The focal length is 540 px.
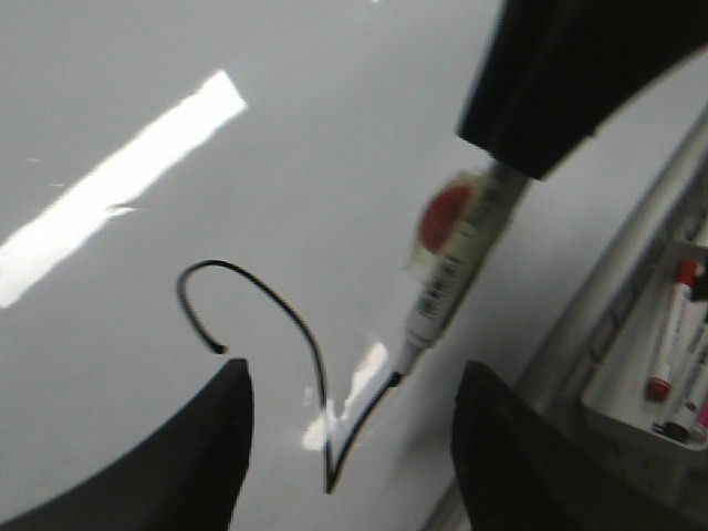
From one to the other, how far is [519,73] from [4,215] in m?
0.217

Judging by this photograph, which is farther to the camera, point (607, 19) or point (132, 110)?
point (132, 110)

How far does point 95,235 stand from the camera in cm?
24.1

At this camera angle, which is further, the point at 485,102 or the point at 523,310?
the point at 523,310

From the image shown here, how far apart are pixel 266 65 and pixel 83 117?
0.318 feet

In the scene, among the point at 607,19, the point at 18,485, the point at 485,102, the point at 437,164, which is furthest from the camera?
the point at 437,164

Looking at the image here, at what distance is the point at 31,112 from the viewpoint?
0.844 feet

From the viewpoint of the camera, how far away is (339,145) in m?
0.292

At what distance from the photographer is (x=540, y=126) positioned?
0.142 m

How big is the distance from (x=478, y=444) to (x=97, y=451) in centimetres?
16.9

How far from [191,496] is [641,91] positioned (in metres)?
0.136

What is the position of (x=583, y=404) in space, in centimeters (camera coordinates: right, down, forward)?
(16.9, 11.9, 40.7)

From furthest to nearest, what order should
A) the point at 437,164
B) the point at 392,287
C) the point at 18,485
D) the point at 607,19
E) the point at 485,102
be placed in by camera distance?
the point at 437,164 → the point at 392,287 → the point at 18,485 → the point at 485,102 → the point at 607,19

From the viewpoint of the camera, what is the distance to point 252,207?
265mm

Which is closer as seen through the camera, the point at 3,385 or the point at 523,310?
the point at 3,385

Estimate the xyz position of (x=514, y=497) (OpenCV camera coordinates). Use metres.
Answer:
(0.024, 0.037, 0.081)

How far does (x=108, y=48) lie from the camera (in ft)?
0.922

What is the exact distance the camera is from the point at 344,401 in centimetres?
23.6

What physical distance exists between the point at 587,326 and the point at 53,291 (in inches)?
9.79

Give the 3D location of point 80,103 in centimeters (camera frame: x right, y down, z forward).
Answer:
(-13.2, -6.7, 26.5)

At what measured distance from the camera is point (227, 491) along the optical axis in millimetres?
96

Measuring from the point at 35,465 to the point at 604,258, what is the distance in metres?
0.286

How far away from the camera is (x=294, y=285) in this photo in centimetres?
25.4
